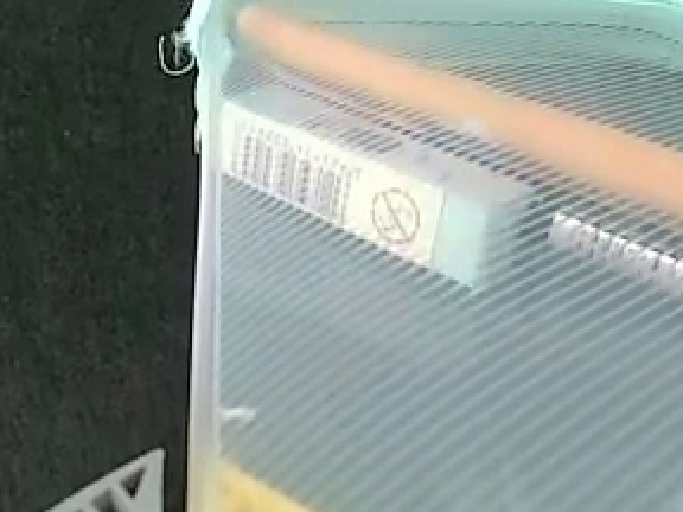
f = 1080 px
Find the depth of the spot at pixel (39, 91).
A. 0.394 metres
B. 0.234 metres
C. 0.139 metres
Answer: B
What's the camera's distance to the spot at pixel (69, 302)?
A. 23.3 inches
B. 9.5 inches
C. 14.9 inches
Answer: B
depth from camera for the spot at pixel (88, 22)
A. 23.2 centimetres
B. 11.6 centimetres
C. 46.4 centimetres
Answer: A
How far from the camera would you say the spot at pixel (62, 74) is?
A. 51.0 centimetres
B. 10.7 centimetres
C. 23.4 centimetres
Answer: C
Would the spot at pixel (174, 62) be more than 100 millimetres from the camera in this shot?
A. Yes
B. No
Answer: A
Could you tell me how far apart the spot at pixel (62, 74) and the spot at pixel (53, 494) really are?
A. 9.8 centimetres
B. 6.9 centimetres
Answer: A
